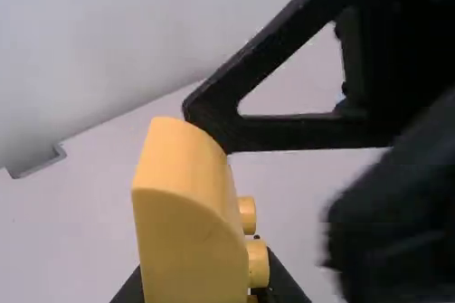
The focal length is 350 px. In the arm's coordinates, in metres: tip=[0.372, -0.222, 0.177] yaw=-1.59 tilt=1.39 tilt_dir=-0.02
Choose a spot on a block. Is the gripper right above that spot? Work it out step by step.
Block: at (186, 236)
Going straight down, the gripper lands at: (207, 267)
Gap right in the picture ≈ -0.004 m
Gap up in the picture ≈ -0.016 m, ignoring height (the point only appears above the landing spot because of the viewpoint)
Picture right, in the arm's axes = (cos(yaw), sin(yaw)) = (cos(-1.59), sin(-1.59)) = (-0.019, -1.000)
Picture up, in the arm's axes = (-sin(yaw), cos(yaw)) = (1.000, -0.019)
Move = gap right * picture right + gap up * picture up = -0.004 * (-0.019, -1.000) + (-0.016) * (1.000, -0.019) = (-0.016, 0.004) m
Target = tip + move = (0.372, -0.222) + (-0.016, 0.004) = (0.356, -0.218) m
Distance to move = sqrt((-0.016)^2 + 0.004^2) = 0.016 m
Lined up (within 0.02 m)? 0.016 < 0.02, so yes
